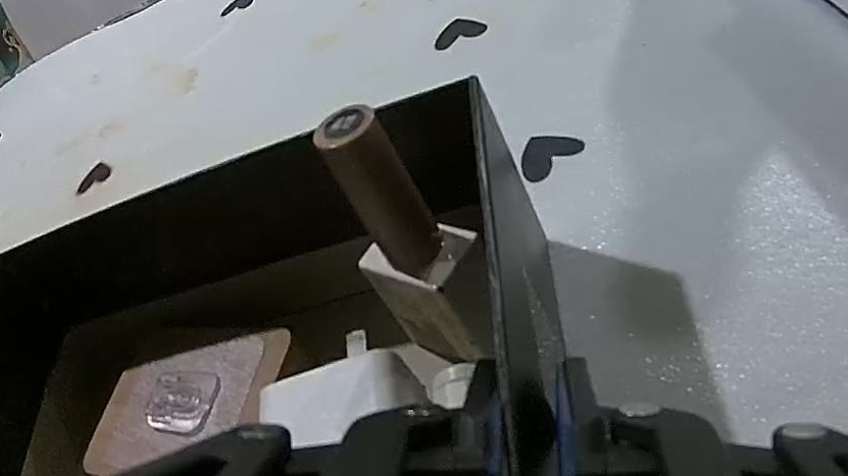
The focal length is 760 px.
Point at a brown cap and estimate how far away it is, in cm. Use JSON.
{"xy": [352, 139], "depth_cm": 17.4}
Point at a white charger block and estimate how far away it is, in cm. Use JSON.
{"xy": [317, 406], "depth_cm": 19.1}
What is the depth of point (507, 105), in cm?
31.4
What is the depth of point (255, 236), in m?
0.236
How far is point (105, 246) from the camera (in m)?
0.232
